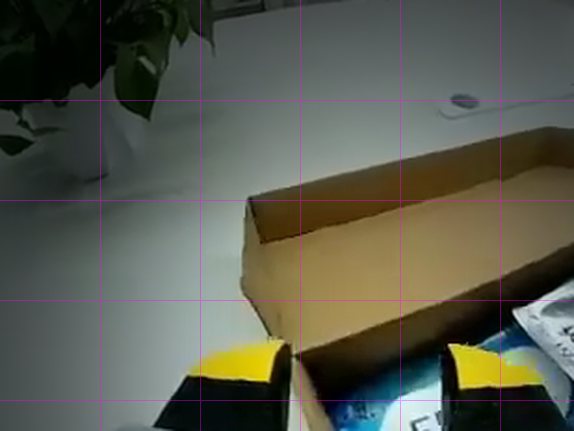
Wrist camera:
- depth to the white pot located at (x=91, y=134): 40.8 centimeters.
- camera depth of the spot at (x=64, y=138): 40.0 centimeters.
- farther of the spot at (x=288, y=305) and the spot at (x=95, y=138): The spot at (x=95, y=138).
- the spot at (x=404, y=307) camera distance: 17.8 centimeters.
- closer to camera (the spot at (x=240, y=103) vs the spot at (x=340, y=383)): The spot at (x=340, y=383).
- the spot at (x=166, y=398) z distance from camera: 25.1 centimeters.
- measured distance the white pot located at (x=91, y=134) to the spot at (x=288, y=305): 33.0 centimeters.
